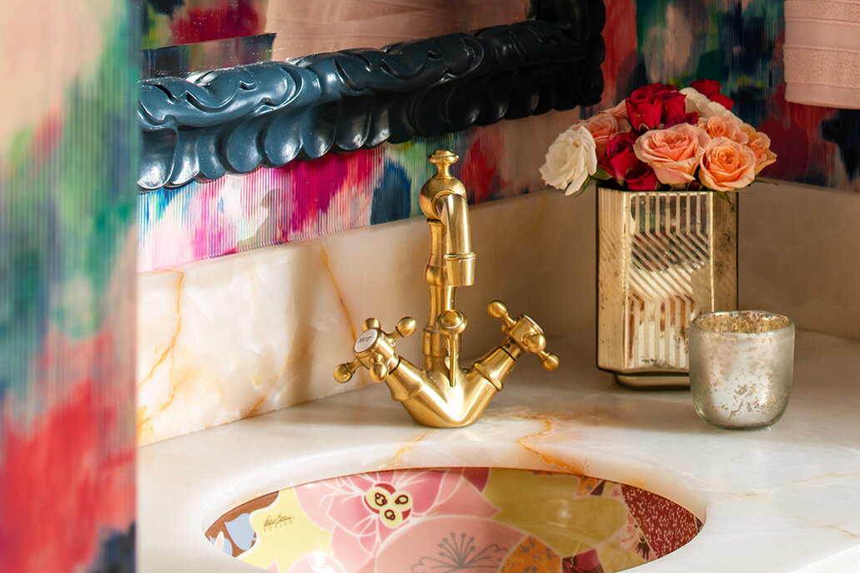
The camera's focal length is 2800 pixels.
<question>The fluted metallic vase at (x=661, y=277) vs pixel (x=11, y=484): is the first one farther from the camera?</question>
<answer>Yep</answer>
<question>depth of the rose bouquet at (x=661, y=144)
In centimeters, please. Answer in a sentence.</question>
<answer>In camera coordinates, the rose bouquet at (x=661, y=144) has a depth of 216.9 cm.</answer>
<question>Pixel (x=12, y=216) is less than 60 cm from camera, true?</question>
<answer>Nope</answer>
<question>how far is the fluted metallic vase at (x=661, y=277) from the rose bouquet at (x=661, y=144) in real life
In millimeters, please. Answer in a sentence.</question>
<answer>Between the rose bouquet at (x=661, y=144) and the fluted metallic vase at (x=661, y=277), the distance is 109 mm.</answer>
